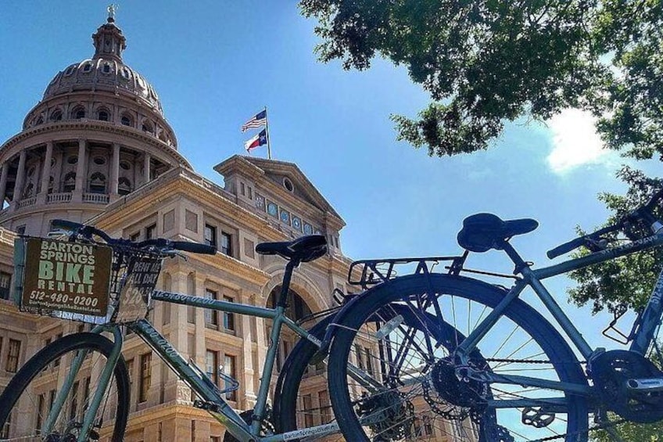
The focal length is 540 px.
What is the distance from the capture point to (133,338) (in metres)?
22.5

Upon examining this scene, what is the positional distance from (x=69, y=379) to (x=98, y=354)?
447mm

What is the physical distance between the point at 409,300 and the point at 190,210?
22595 mm

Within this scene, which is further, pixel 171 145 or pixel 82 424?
pixel 171 145

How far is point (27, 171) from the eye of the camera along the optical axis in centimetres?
4497

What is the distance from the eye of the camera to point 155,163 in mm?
46594

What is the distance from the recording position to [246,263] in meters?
26.6

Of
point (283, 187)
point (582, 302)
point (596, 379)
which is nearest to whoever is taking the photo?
point (596, 379)

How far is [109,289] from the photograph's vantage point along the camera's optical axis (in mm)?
3822

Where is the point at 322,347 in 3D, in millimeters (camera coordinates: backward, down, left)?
(-3404, 798, 57)

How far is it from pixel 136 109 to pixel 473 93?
149 feet

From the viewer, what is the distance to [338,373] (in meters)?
3.27

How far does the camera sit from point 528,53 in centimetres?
806

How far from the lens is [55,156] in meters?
43.6

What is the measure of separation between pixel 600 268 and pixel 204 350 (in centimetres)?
1636

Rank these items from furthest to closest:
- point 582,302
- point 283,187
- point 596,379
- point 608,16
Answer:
1. point 283,187
2. point 582,302
3. point 608,16
4. point 596,379

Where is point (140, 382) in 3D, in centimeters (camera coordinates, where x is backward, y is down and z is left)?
(-2186, 655, 774)

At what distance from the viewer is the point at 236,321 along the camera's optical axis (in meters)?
25.1

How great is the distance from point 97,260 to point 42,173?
44558 millimetres

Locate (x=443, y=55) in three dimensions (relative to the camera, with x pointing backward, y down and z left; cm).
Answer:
(-881, -269, -183)

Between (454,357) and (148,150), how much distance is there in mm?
45527

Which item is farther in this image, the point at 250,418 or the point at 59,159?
the point at 59,159

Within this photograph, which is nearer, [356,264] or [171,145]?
[356,264]
